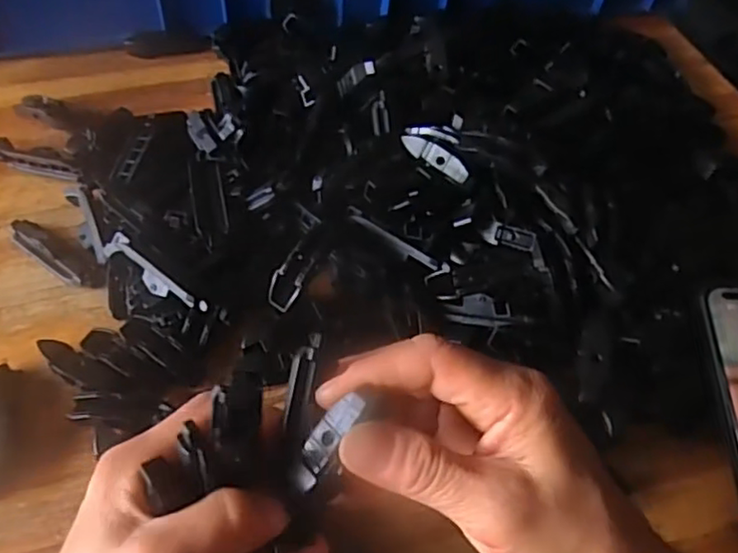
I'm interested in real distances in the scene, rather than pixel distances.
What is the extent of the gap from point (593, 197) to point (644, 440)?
0.13m

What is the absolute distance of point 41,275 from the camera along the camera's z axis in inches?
14.87

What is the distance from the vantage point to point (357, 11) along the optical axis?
1.689 feet

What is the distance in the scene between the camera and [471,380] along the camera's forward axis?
0.22 metres

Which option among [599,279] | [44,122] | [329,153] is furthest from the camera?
[44,122]

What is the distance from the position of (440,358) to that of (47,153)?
0.32 m

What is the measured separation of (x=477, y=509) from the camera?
209 mm

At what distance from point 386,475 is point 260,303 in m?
0.17

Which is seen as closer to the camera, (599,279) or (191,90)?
(599,279)

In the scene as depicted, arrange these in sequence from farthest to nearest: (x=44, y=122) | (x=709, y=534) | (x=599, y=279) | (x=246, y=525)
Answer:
(x=44, y=122), (x=599, y=279), (x=709, y=534), (x=246, y=525)

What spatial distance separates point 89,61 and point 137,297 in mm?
253

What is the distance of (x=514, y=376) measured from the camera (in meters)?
0.23

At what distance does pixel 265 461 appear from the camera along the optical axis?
234mm

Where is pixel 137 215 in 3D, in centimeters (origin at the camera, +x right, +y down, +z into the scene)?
(-13.6, -3.6, 36.9)

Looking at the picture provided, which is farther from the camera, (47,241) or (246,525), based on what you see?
(47,241)

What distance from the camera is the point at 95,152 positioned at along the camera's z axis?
423mm

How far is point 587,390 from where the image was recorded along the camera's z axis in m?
0.33

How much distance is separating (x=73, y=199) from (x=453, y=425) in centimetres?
28.6

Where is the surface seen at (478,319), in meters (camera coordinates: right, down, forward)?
(0.061, 0.024, 0.362)

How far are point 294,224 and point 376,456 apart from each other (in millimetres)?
190

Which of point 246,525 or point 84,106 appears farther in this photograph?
point 84,106

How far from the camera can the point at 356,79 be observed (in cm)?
40.5

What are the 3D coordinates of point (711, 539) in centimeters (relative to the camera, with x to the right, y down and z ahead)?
(16.2, 12.5, 31.1)
